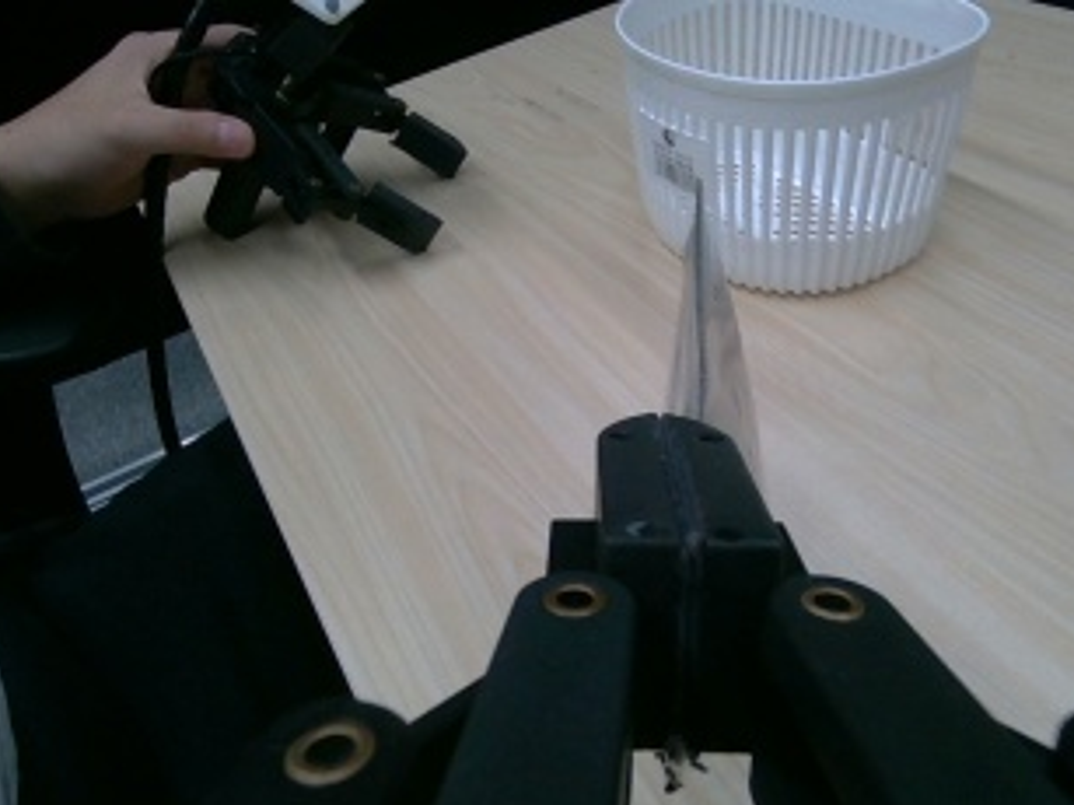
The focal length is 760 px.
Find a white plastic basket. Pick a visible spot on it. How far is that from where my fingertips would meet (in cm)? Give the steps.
Where the fingertips would meet: pixel (643, 464), depth: about 11.2 cm
White plastic basket: pixel (799, 96), depth: about 27.4 cm
Ahead = object depth - fingertip depth = 27.4 - 11.2 = 16.2 cm
Right of the fingertips: about 7.0 cm
Down from the fingertips: about -12.4 cm
Distance = sqrt(ahead^2 + right^2 + down^2) = sqrt(16.2^2 + 7.0^2 + (-12.4)^2) = 21.6 cm
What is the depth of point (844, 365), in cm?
31.2
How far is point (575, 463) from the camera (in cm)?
29.5
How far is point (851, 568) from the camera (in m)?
0.25
